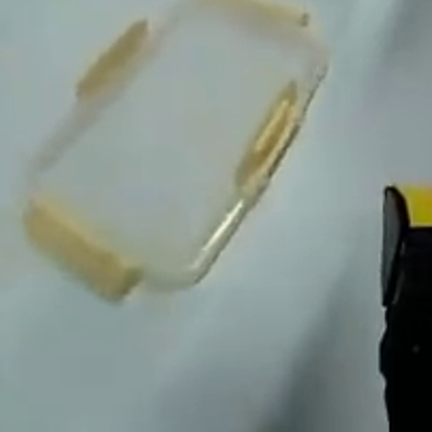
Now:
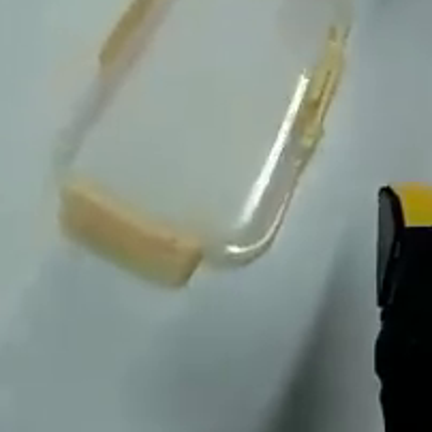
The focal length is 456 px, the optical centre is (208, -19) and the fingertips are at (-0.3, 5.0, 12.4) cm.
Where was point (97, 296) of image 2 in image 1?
[46, 298]
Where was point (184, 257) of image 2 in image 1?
[124, 276]
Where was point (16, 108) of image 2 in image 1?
[3, 124]
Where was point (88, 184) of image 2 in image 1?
[51, 201]
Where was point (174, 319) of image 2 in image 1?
[113, 331]
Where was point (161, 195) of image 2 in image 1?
[115, 218]
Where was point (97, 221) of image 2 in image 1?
[54, 234]
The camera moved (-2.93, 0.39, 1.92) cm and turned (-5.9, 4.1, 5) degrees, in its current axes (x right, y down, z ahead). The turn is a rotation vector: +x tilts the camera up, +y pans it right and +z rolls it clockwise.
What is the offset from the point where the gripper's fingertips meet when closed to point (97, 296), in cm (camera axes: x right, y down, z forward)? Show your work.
In image 1: (46, 298)
Lens distortion: too large to triangulate
Depth by eye ≈ 14.8 cm
Right of the camera ≈ -4.5 cm
Down from the camera ≈ 12.8 cm
Offset = (right, down, depth) - fingertips = (-4.5, 12.8, 14.8) - (-0.3, 5.0, 12.4) = (-4.2, 7.8, 2.4) cm
Would the fingertips close on that exact spot? no
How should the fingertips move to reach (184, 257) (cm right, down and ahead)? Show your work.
In image 1: (124, 276)
Lens distortion: too large to triangulate
Depth by eye ≈ 16.0 cm
Right of the camera ≈ -1.0 cm
Down from the camera ≈ 11.2 cm
Offset = (right, down, depth) - fingertips = (-1.0, 11.2, 16.0) - (-0.3, 5.0, 12.4) = (-0.7, 6.2, 3.6) cm
Would the fingertips close on that exact spot? no
